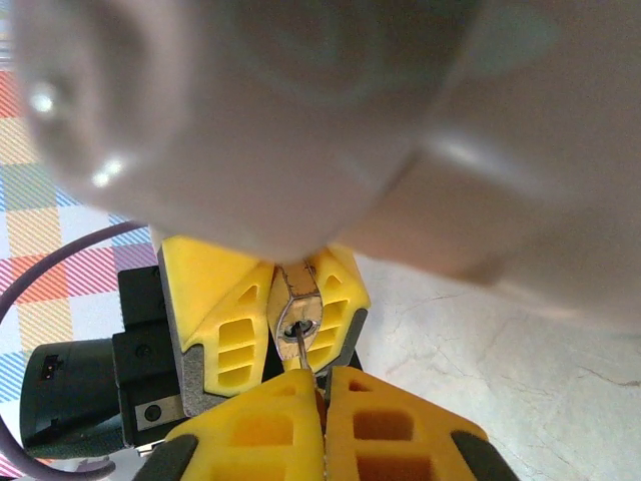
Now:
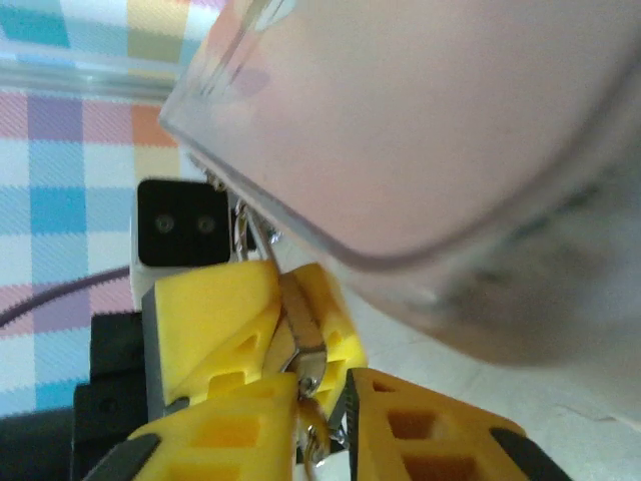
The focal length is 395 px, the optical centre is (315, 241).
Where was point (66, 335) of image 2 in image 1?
hidden
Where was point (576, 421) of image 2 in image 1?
[598, 384]
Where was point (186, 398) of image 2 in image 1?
moved
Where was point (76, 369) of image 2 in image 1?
hidden
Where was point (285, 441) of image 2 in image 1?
on the gripper
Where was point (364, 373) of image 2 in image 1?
on the gripper
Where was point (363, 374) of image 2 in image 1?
on the gripper
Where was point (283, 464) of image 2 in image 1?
on the gripper
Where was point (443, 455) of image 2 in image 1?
on the gripper
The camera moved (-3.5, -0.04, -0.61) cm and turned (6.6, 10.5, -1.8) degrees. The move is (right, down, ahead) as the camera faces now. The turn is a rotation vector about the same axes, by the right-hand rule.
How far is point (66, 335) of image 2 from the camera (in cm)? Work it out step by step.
In image 1: hidden, so can't triangulate
Depth by eye ≈ 69.9 cm
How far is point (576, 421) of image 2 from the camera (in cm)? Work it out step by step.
In image 1: (598, 384)
Lens distortion: small
With the camera's turn undone = (598, 384) rotated by (-6.6, -10.5, 1.8) degrees = (506, 427)
Parallax in x = 506 - 576 = -70 px
Pixels from centre = 506 - 315 = 191 px
Depth = (focal length × move right - pixels from centre × move ahead) / parallax = (395 × (-3.5) - 191 × (-0.61)) / (-70) = (-1382.5 - (-116.51)) / (-70) = -1265.99 / (-70) = 18.1 cm
